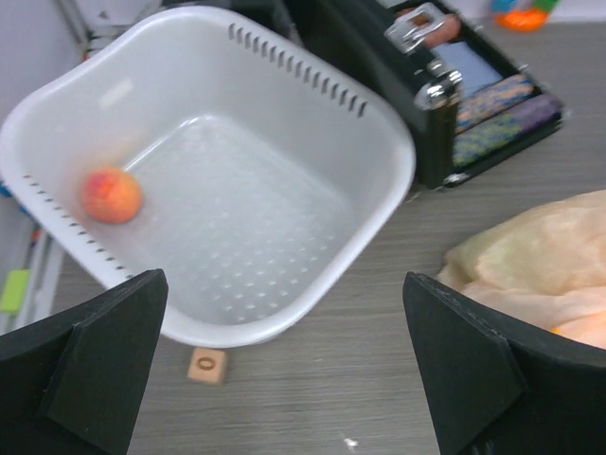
**What distance separates the small wooden tile at 206,365 from the camera? Measure in cm.**
39.2 centimeters.

**Depth of the spot at pixel 561,386 from the viewer? Measure in cm.**
6.5 centimeters.

**closest to cam between the white tub at 204,332 and the spot at pixel 324,218?**
The white tub at 204,332.

**Could you figure out which of the spot at pixel 486,160 and the spot at pixel 371,90 is farther away?**
The spot at pixel 486,160.

**How far away does the spot at pixel 534,294 sit from the point where this was shot? Measure in cm.**
35.6 centimeters.

**Between the spot at pixel 367,47 and the spot at pixel 371,90, how far is it? Measure in cm.**
5.8 centimeters.

**How far into the scene is the spot at pixel 47,399, counting from the camera? Measure in cm.**
7.5 centimeters.

